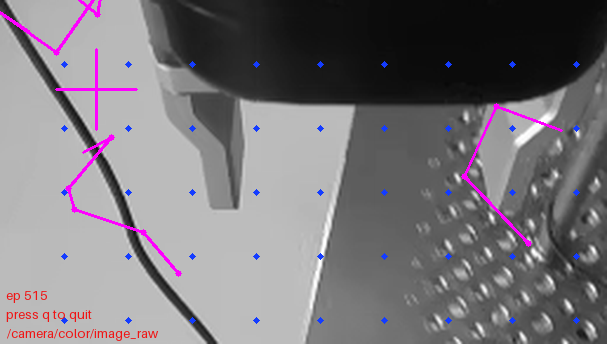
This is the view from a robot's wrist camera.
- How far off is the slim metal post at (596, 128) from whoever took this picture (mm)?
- about 262 millimetres
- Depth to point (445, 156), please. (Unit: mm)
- about 398 millimetres
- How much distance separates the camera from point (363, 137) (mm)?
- about 408 millimetres
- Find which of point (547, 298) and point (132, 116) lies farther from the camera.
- point (132, 116)
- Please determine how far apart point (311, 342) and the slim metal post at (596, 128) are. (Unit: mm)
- about 173 millimetres
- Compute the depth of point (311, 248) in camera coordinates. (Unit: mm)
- about 386 millimetres
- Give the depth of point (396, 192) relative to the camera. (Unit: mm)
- about 390 millimetres
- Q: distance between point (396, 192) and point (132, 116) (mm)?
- about 179 millimetres
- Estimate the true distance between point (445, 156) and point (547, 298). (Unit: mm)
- about 93 millimetres
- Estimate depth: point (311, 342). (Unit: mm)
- about 357 millimetres
